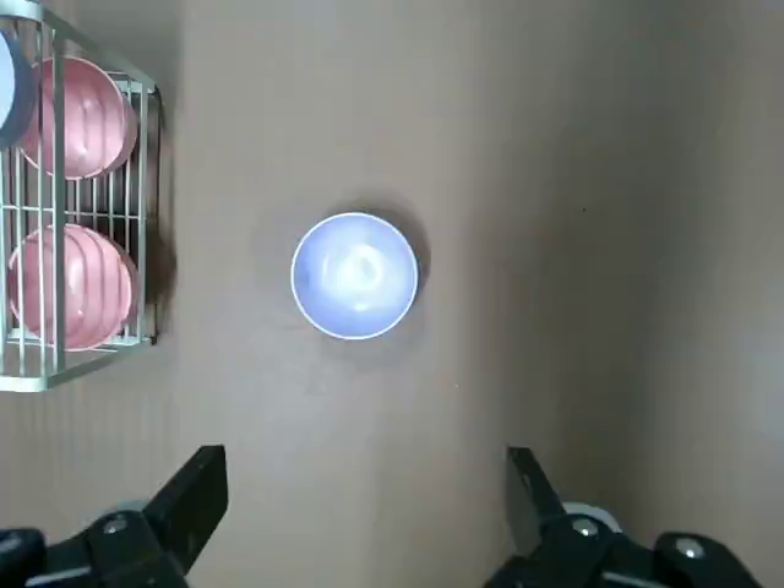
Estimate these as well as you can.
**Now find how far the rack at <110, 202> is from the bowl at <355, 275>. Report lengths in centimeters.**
29.5 centimeters

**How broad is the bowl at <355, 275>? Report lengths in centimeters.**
13.8 centimeters

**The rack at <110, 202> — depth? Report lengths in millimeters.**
545 millimeters

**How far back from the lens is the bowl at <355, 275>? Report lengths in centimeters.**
55.0 centimeters

